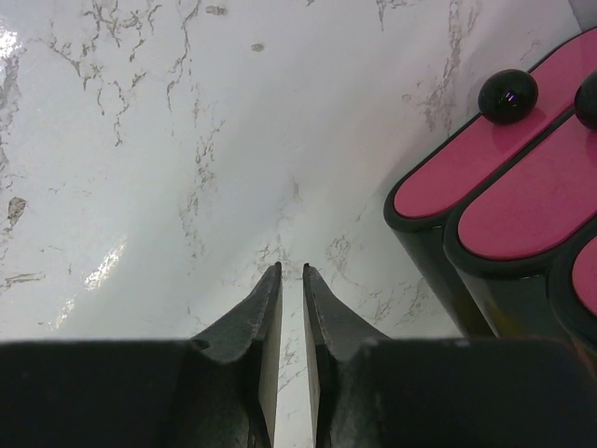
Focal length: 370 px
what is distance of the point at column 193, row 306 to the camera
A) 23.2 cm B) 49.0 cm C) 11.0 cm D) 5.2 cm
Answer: A
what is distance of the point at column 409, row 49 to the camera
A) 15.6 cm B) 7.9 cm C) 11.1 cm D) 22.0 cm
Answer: D
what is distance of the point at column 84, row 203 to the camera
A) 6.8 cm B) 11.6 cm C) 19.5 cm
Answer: C
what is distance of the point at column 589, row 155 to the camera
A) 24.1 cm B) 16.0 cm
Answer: B
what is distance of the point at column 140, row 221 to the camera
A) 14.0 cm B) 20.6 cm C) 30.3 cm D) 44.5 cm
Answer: B
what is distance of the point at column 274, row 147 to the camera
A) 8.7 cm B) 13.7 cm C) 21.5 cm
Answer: C
